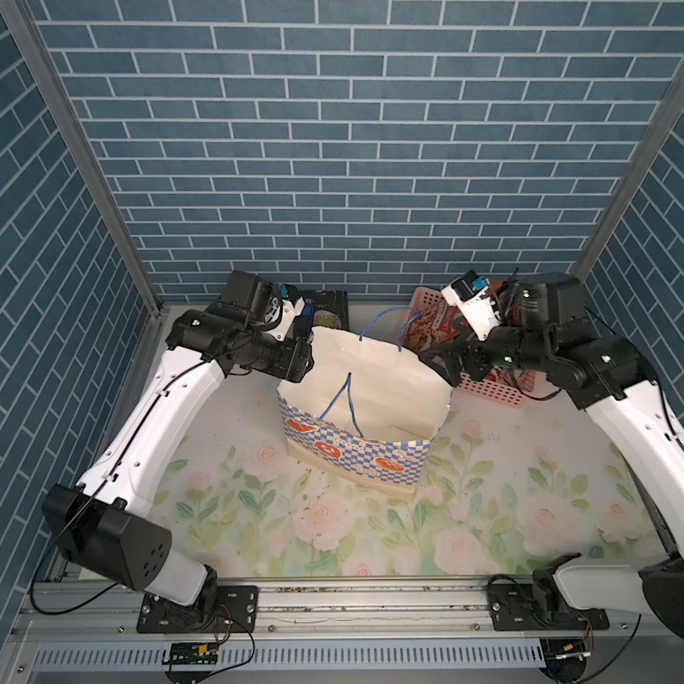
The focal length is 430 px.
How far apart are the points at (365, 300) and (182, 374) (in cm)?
83.6
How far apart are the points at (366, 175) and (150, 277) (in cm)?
66.1
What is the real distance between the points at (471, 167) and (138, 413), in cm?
85.3
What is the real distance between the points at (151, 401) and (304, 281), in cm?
80.1
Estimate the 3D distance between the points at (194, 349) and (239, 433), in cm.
52.9
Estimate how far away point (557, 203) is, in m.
1.034
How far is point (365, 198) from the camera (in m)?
1.021
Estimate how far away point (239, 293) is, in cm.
57.7
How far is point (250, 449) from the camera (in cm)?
94.9
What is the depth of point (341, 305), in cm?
122.6
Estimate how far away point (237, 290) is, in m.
0.580
